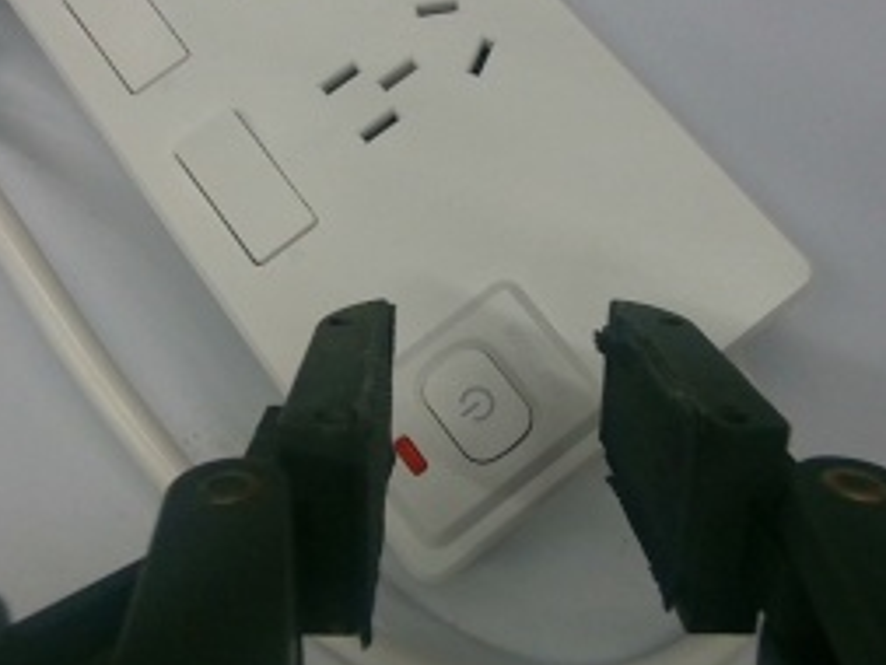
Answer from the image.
How long is it, the square power button seen at (474, 397), in mm? Answer in a sentence. It's about 18 millimeters long.
I'd like the distance from the camera to the square power button seen at (474, 397). Answer in mm. Answer in a sentence. Its depth is about 125 millimeters.
Measure the width of the square power button seen at (474, 397) from the image. Answer in mm. Tell me briefly. Something like 13 millimeters.
